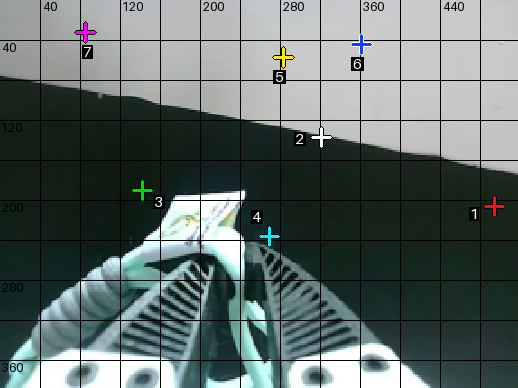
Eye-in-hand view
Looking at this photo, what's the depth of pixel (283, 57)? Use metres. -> The depth is 0.408 m.
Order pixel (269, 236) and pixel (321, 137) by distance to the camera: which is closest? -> It's pixel (269, 236).
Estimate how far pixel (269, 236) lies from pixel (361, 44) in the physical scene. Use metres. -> Roughly 0.221 m in a straight line.
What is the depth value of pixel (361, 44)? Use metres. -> Close to 0.373 m.
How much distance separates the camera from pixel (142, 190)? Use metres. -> Around 0.435 m.
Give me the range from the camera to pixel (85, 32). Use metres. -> I'd estimate 0.455 m.
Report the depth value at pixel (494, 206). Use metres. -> It's about 0.418 m away.
